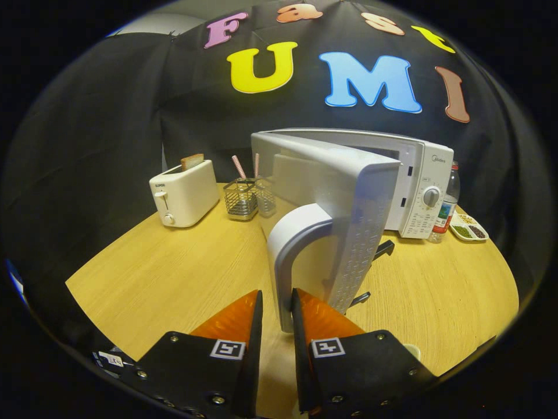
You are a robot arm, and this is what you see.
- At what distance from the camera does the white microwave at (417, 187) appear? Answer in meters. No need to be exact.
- 0.29 meters
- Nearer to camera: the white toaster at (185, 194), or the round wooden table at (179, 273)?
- the round wooden table
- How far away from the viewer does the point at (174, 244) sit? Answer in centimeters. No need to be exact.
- 41 centimeters
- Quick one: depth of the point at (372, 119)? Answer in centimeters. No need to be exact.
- 52 centimeters
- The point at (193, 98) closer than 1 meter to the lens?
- yes
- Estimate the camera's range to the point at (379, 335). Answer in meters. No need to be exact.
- 0.06 meters
